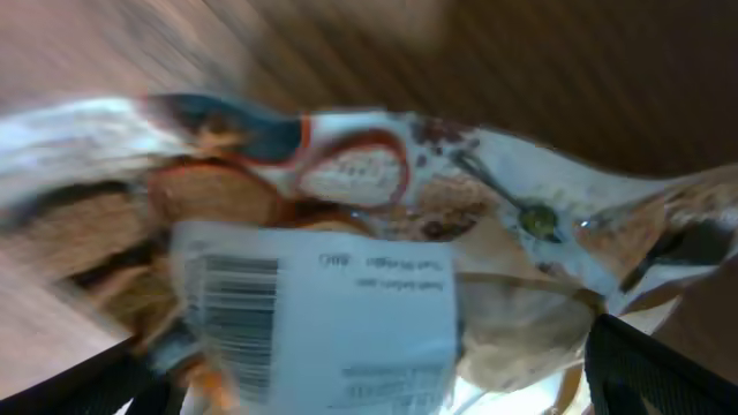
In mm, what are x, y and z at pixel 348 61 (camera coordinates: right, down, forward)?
(-6, -37, 94)

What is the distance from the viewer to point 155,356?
0.272 ft

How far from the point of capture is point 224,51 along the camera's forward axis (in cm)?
9.3

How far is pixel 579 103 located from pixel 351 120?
0.196ft

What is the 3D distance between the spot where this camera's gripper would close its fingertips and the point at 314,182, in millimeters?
43

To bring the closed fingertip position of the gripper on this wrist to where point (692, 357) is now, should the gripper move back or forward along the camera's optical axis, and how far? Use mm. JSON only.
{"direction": "forward", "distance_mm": 28}

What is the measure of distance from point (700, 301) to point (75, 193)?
0.189 meters

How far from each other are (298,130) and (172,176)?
1.48 inches

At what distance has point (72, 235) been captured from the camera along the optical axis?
4.32 inches

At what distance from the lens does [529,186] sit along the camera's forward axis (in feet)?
0.328

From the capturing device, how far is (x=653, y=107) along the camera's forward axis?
0.320 feet

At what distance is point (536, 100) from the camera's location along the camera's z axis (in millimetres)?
97

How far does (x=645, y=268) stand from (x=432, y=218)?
0.206ft

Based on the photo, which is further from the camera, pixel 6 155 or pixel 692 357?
pixel 692 357

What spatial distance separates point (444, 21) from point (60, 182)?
0.371ft

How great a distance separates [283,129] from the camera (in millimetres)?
98

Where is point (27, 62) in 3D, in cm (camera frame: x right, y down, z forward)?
(-8.8, -3.7, 9.4)

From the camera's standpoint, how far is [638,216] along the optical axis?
103mm

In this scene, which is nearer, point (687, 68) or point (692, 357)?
point (687, 68)

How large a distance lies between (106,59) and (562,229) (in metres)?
0.127

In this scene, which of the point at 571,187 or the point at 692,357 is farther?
the point at 692,357

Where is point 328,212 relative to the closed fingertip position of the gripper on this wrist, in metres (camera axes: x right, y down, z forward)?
(-0.011, -0.032, 0.004)

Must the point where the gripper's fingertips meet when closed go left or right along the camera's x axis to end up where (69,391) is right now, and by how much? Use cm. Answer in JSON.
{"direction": "left", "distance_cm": 5.0}

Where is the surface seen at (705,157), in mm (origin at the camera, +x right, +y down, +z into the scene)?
(91, -14, 102)

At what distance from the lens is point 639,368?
6.6cm
